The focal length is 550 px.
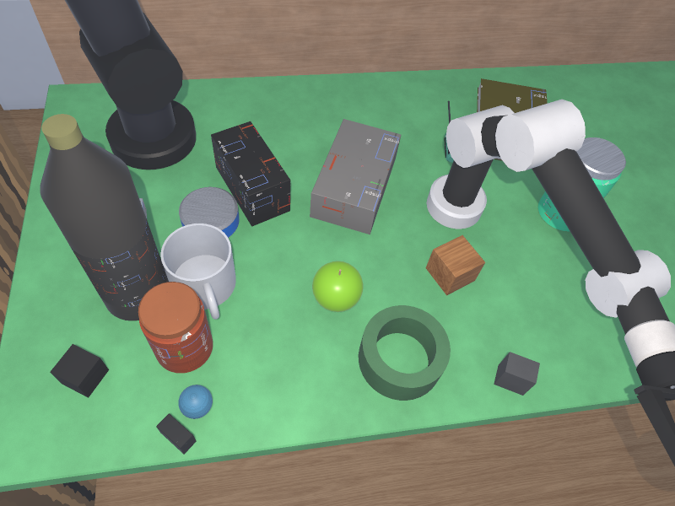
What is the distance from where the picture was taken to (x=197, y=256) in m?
0.791

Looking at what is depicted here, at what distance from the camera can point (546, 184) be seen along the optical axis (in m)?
0.658

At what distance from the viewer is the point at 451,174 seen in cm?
80.6

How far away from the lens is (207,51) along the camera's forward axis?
1072mm

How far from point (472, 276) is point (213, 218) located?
38.1 centimetres

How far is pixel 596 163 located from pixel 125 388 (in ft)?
2.286

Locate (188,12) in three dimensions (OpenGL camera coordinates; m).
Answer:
(-0.270, 0.437, -0.998)

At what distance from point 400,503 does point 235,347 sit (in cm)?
93.1

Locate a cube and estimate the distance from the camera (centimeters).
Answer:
(79, 370), 65.1 centimeters

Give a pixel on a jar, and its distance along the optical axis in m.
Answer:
[175, 326], 0.609 m

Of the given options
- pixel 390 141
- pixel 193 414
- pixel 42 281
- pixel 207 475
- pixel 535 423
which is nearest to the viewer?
pixel 193 414

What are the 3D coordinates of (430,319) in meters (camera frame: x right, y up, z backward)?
(0.121, -0.086, -0.716)

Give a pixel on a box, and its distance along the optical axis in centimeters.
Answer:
(354,176), 82.3 centimeters

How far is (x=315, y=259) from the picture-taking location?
809 mm

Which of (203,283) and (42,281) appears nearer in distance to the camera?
(203,283)

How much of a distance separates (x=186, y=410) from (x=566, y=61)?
109.8cm

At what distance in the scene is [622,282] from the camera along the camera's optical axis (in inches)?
26.57

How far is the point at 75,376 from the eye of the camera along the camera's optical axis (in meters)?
0.647

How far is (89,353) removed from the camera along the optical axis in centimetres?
66.3

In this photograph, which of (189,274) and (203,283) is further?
(189,274)
